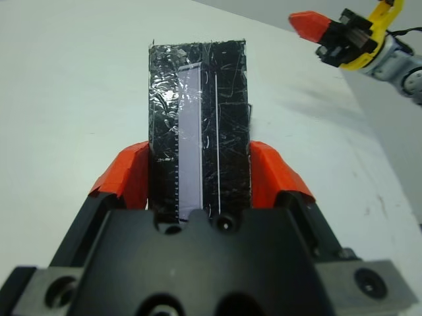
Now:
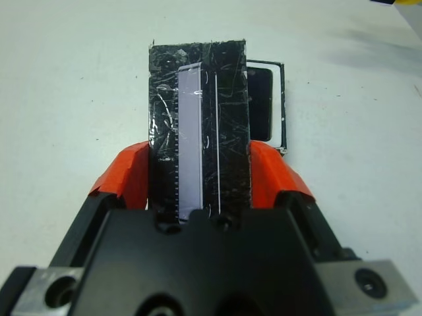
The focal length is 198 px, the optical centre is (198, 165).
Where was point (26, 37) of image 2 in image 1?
[31, 35]
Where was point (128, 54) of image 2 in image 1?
[127, 71]
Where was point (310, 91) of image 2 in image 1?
[270, 128]
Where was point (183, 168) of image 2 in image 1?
moved
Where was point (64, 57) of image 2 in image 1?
[67, 61]
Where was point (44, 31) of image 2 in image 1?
[50, 35]
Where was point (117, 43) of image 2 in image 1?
[118, 60]
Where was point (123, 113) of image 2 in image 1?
[117, 116]
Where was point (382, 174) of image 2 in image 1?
[315, 192]
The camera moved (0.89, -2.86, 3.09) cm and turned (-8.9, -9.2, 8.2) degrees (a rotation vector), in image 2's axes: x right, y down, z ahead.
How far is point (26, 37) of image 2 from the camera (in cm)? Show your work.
In image 1: (31, 35)
Lens distortion: too large to triangulate
Depth ~ 29.0 cm
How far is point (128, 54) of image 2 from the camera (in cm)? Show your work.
In image 1: (127, 71)
Lens distortion: small
Without the rotation = (127, 71) rotated by (8.9, 9.2, -8.2) degrees = (142, 46)
Disparity in x = 142 - 128 = 14 px
Pixels from centre = 142 - 198 = -56 px
Depth = (focal length * move right - pixels from centre * move ahead) / disparity = (198 * 0.89 - (-56) * 3.09) / 14 = (176.22 - (-173.04)) / 14 = 349.26 / 14 = 24.9 cm
